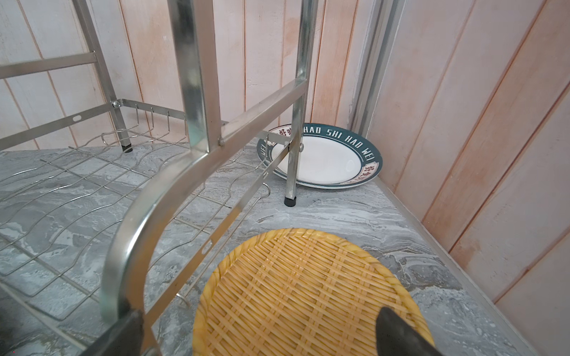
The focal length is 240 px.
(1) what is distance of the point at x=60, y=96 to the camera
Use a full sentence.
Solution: The depth of the point at x=60, y=96 is 39cm.
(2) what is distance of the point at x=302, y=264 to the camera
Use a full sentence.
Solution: The depth of the point at x=302, y=264 is 24cm.
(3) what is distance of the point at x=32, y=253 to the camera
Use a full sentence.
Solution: The depth of the point at x=32, y=253 is 23cm.
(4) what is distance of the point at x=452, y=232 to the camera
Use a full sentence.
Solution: The depth of the point at x=452, y=232 is 34cm.
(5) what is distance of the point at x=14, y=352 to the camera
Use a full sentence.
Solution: The depth of the point at x=14, y=352 is 16cm.
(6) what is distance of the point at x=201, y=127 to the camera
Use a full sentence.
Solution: The depth of the point at x=201, y=127 is 11cm.
